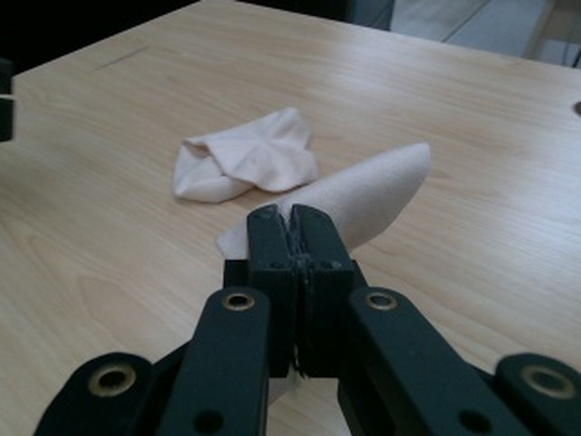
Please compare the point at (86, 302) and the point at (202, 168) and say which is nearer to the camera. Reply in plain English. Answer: When the point at (86, 302) and the point at (202, 168) are compared by distance to the camera, the closer is the point at (86, 302).
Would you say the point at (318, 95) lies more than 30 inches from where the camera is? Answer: nope
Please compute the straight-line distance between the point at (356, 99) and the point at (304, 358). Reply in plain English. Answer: The direct distance between the point at (356, 99) and the point at (304, 358) works out to 13.7 inches.
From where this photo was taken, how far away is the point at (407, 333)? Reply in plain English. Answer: From the viewpoint of this photo, the point at (407, 333) is 2.5 inches away.
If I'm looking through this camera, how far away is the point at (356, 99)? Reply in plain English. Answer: As far as I can tell, the point at (356, 99) is 15.4 inches from the camera.
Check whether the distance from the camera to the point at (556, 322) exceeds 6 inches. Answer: yep
